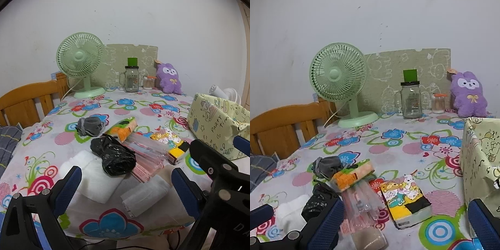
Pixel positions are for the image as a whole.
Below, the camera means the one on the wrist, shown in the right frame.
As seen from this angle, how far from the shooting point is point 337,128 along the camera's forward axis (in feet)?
2.194

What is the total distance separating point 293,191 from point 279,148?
2.701 ft

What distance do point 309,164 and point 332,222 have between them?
0.348 meters

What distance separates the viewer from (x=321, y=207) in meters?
0.180

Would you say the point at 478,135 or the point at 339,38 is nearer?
the point at 478,135

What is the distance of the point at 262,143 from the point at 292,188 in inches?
37.83

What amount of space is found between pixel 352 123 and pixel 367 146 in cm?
22.0

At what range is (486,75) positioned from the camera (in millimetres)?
618

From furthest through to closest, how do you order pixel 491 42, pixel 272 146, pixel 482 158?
pixel 272 146 > pixel 491 42 > pixel 482 158

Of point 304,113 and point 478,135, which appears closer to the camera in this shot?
point 478,135

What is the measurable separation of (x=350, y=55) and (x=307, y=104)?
41.7 cm

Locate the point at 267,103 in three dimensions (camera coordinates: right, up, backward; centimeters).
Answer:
(-70.7, 17.4, -93.0)

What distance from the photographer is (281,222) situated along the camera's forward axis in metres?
0.184

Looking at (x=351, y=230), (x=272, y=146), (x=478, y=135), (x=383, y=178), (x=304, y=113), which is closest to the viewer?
(x=351, y=230)

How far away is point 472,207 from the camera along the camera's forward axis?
87 millimetres

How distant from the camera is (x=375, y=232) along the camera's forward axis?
15.4 cm

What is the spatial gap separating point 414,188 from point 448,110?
0.564m

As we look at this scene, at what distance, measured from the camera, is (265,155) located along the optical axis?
3.405 ft

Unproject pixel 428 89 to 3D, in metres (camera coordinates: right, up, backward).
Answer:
(0.230, 0.166, -0.714)

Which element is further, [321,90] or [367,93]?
[367,93]

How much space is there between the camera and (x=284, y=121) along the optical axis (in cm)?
89.9

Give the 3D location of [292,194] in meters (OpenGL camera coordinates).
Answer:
(-0.172, -0.128, -0.289)

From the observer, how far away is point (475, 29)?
569mm
